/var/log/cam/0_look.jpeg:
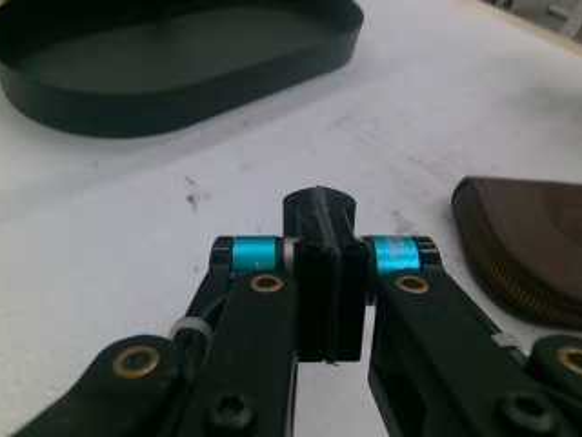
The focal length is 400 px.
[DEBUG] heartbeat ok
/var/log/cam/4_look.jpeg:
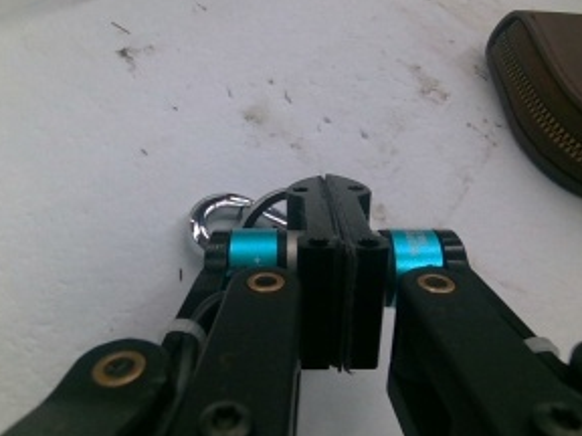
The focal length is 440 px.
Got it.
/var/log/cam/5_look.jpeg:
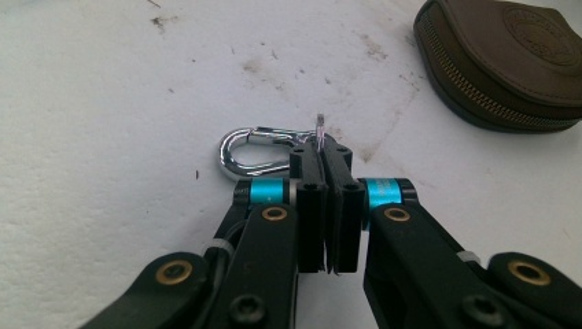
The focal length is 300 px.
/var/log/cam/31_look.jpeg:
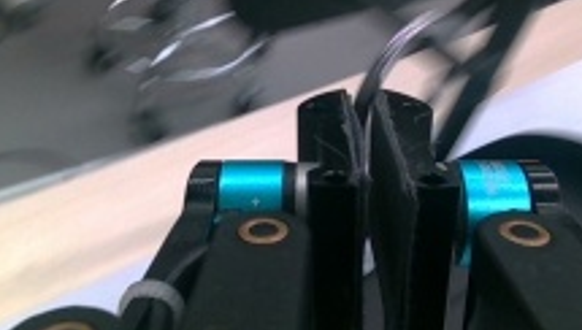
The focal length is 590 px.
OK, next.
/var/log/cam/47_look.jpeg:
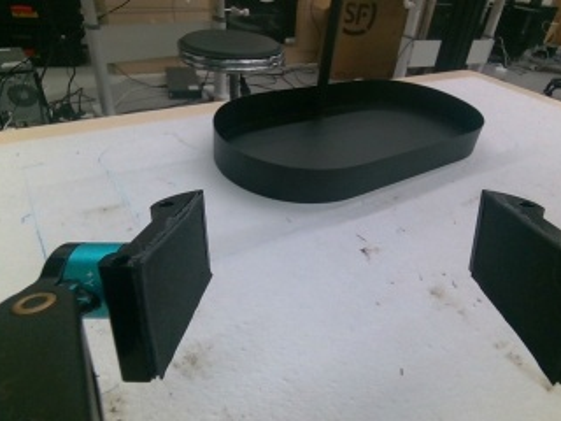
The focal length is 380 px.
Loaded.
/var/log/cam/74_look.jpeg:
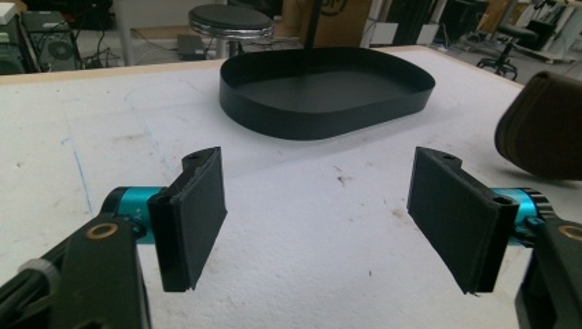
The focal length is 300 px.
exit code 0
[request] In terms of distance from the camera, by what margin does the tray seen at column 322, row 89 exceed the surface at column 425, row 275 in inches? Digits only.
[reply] 7.9
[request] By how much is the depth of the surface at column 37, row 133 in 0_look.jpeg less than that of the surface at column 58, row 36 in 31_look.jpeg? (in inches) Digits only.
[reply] 43.8
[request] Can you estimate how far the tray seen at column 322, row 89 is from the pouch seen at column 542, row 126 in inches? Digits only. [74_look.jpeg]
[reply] 9.0
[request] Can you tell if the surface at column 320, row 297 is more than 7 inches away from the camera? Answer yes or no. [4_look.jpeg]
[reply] No.
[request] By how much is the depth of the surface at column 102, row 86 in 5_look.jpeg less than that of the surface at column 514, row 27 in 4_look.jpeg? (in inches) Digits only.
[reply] 2.1
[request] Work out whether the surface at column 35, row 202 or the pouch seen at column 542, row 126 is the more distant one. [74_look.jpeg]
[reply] pouch seen at column 542, row 126
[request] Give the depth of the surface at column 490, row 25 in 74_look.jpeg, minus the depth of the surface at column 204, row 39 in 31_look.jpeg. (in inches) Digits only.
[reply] 90.4
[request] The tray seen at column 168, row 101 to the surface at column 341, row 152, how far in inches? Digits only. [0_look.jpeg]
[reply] 4.4
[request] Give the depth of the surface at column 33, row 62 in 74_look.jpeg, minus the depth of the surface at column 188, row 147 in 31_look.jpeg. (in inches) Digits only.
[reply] 34.0
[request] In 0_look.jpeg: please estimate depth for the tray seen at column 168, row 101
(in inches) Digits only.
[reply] 8.9
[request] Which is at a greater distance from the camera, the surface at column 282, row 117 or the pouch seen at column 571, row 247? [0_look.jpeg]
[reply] surface at column 282, row 117
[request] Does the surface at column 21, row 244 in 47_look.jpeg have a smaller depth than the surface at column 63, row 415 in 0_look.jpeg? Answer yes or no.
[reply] No.
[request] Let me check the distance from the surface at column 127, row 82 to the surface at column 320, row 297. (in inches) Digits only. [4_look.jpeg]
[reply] 4.2
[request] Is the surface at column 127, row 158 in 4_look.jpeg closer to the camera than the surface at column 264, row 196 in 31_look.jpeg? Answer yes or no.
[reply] No.
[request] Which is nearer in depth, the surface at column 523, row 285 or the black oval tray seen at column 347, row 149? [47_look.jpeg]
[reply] surface at column 523, row 285
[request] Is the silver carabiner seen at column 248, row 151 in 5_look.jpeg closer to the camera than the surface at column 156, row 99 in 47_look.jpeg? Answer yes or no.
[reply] Yes.
